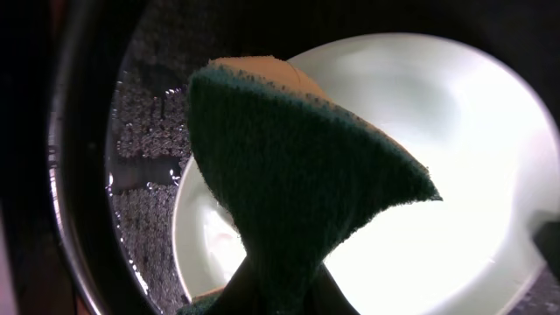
What's the camera's distance to the point at 472,131?
Answer: Around 139 mm
Looking at this photo, is the point at 335,266 farther from the camera than the point at 335,41? (Y/N)
Answer: Y
In this picture, how far from the camera is the point at 175,69?
Answer: Around 124 mm
